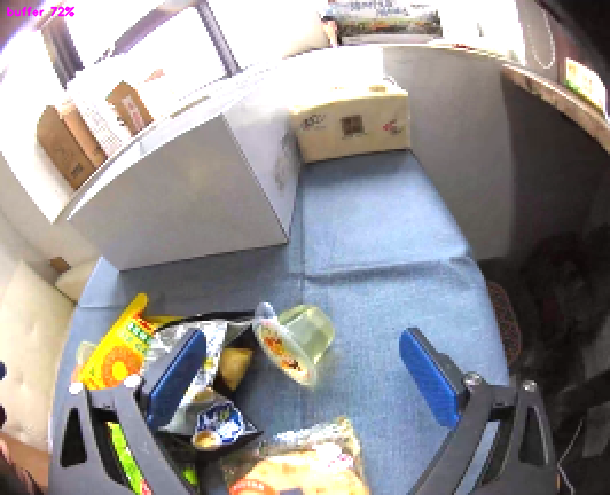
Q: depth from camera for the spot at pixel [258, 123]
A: 15.8 centimetres
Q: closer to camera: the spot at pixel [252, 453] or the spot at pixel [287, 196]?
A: The spot at pixel [252, 453]
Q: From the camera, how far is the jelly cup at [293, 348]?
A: 10.8 centimetres
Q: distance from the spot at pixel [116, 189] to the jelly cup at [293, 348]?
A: 19.9 centimetres
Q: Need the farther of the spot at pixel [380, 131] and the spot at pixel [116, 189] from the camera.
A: The spot at pixel [380, 131]
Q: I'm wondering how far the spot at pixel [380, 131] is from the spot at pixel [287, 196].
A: 13.6 centimetres
